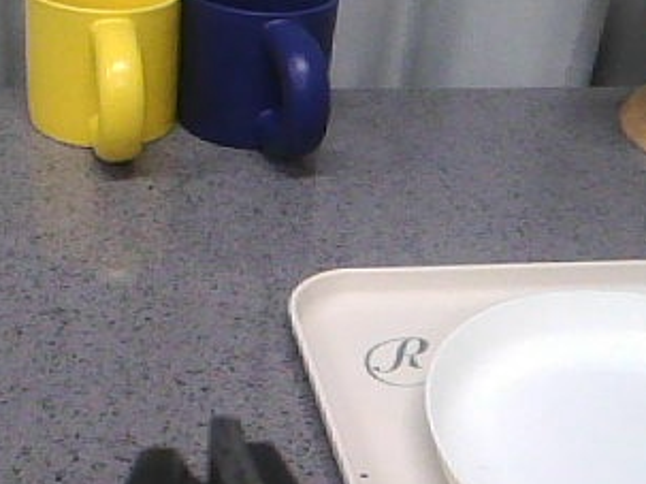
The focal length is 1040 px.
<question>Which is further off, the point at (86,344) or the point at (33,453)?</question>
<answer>the point at (86,344)</answer>
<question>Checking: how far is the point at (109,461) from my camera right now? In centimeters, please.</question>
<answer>36.6 centimeters</answer>
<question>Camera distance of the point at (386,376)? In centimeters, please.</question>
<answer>42.7 centimeters</answer>
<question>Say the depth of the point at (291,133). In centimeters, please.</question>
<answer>56.4 centimeters</answer>
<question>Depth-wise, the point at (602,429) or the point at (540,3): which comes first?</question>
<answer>the point at (602,429)</answer>
